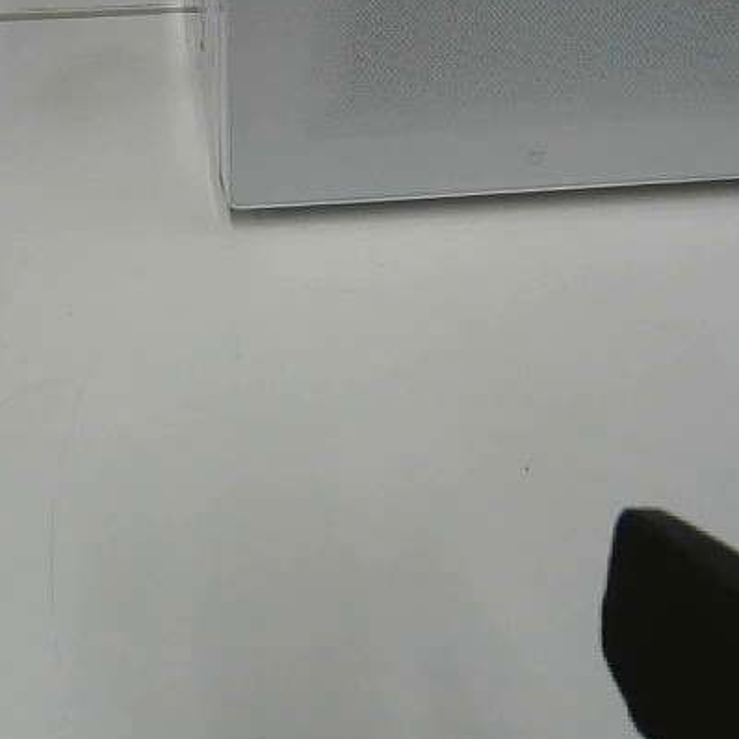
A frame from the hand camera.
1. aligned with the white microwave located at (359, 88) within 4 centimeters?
nope
